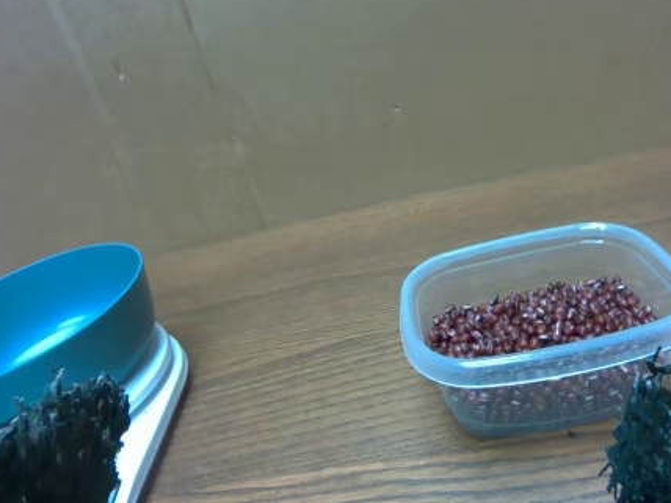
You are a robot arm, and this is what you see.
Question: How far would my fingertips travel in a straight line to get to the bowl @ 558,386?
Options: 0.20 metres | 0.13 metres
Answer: 0.20 metres

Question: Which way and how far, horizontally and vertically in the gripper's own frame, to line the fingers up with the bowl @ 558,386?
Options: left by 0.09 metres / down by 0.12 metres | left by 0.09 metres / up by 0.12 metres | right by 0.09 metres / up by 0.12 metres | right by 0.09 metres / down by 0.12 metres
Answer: right by 0.09 metres / down by 0.12 metres

